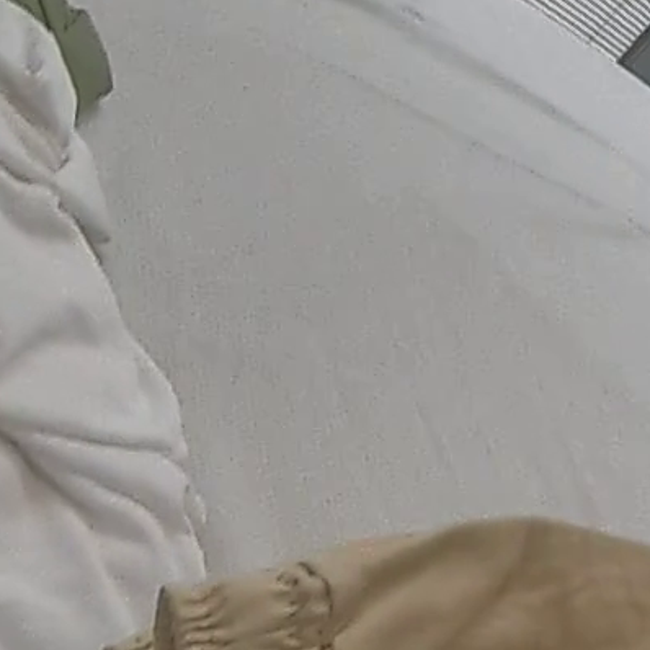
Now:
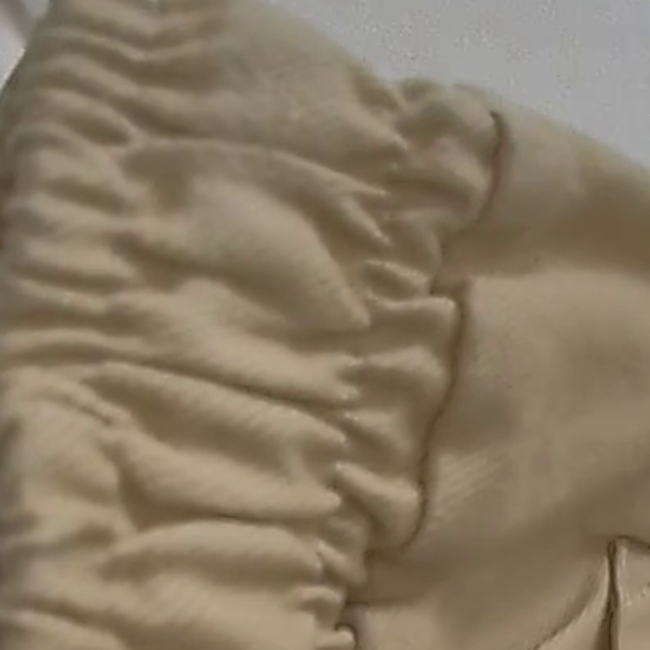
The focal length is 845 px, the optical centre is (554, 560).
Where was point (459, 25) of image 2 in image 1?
[285, 309]
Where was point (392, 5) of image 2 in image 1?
[237, 322]
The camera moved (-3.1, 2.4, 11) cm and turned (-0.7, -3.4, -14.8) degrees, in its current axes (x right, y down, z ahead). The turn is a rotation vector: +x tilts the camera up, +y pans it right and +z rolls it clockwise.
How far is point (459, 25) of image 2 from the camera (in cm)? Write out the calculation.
In image 1: (285, 309)
Lens distortion: too large to triangulate
Depth by eye: about 20.6 cm
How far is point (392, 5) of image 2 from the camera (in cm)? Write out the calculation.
In image 1: (237, 322)
Lens distortion: too large to triangulate
Depth by eye: about 18.6 cm
